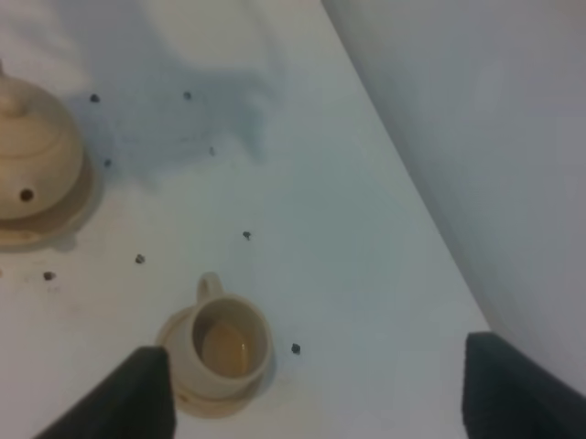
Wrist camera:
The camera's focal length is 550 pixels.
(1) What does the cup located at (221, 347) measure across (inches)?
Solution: Looks like 2.3 inches.
